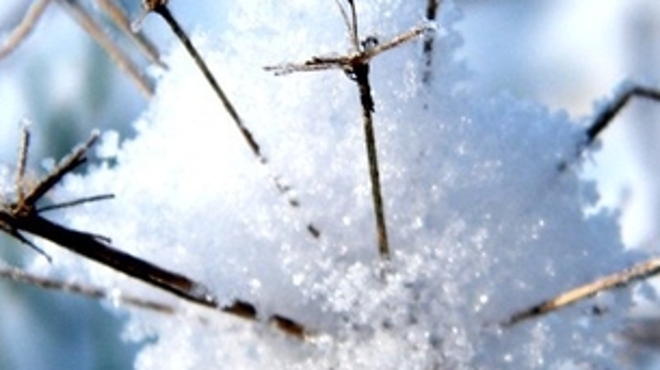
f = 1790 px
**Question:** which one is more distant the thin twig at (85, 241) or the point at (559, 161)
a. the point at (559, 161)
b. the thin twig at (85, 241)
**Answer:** a.

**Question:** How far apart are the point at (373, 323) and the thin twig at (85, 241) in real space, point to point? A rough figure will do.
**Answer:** 0.03 m.

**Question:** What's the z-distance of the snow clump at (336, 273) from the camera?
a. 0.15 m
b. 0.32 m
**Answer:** a.

